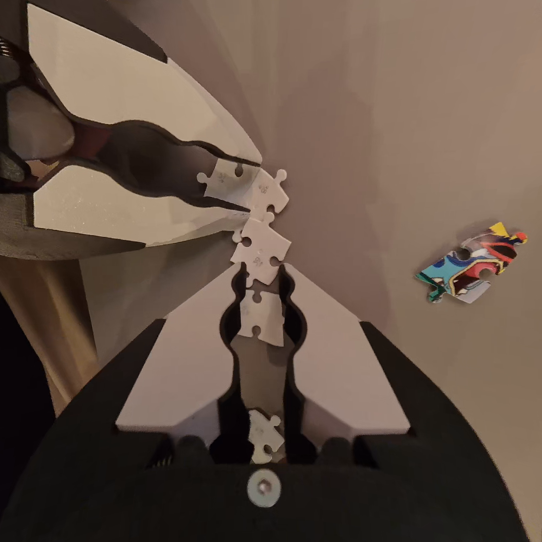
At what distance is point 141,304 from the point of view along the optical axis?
0.178 m

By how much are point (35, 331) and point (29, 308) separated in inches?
0.71

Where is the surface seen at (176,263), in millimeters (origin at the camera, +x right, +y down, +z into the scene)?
(-58, -3, 173)

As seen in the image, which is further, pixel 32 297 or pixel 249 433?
pixel 32 297

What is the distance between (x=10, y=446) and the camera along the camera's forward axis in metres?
0.174

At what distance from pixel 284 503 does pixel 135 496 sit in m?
0.025

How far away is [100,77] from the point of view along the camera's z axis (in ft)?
0.337

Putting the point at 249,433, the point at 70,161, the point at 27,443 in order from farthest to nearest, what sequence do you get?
the point at 27,443, the point at 249,433, the point at 70,161

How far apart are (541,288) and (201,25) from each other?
0.729 feet

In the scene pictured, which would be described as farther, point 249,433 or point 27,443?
point 27,443

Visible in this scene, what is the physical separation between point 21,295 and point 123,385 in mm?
205

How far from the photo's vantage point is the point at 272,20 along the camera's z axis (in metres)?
0.164

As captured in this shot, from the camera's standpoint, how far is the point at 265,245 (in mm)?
158

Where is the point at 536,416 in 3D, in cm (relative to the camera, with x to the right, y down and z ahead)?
(11.7, 6.5, 12.4)

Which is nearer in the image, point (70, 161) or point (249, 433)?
point (70, 161)

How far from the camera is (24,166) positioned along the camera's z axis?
0.344 ft

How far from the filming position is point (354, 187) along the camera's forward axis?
14.9 centimetres

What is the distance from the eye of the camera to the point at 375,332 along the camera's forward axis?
0.294 feet

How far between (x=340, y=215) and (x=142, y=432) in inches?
5.05

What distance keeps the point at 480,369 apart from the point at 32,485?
0.537 feet

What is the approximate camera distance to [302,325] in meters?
0.094

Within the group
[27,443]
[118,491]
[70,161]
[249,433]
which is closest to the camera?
[118,491]

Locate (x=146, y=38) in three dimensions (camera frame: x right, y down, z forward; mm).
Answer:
(-44, -81, 105)
